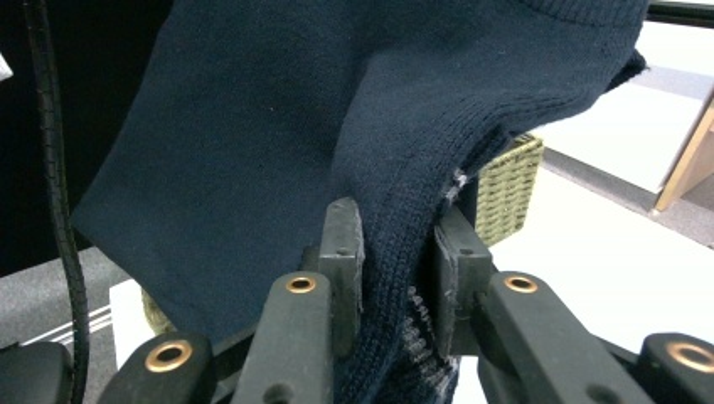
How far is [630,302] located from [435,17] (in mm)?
353

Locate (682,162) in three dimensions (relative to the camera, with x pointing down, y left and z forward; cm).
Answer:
(-12.8, -107.2, 119.2)

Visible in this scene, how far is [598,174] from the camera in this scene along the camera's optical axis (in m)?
1.426

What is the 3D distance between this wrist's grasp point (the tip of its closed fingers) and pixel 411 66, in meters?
0.056

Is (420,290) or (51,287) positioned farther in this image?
(51,287)

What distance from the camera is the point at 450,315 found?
7.5 centimetres

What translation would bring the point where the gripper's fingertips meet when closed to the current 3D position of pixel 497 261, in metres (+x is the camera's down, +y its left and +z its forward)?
(0.059, -0.144, 0.284)

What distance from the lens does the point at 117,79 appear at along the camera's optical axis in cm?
95.1

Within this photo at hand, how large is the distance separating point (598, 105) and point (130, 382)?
1617 millimetres

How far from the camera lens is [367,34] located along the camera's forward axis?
15.2cm

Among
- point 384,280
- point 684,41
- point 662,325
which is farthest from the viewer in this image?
point 684,41

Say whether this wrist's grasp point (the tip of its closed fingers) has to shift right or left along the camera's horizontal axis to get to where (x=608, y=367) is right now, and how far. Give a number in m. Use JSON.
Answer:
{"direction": "right", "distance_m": 0.025}

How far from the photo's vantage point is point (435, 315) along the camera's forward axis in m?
0.083

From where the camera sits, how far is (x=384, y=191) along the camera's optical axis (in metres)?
0.093

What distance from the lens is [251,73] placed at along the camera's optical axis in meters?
0.175

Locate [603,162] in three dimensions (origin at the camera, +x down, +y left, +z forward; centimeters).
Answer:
(-15.0, -95.1, 139.8)

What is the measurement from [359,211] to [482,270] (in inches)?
1.50

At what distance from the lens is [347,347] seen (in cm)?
7.6

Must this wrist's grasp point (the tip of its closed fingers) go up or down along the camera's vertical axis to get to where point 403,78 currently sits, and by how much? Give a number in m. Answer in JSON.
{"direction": "up", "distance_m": 0.049}

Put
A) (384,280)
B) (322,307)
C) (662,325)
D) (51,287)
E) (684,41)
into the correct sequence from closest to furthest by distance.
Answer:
1. (322,307)
2. (384,280)
3. (662,325)
4. (684,41)
5. (51,287)

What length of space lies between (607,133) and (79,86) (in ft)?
5.503

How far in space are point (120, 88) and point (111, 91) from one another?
22 mm

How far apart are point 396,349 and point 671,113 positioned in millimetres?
1493

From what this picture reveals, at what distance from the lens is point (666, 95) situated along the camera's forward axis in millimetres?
1147

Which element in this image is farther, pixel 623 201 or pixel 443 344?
pixel 623 201

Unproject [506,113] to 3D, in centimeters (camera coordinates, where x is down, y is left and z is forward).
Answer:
(-2.1, -3.6, 8.9)

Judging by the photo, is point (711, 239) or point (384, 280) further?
point (711, 239)
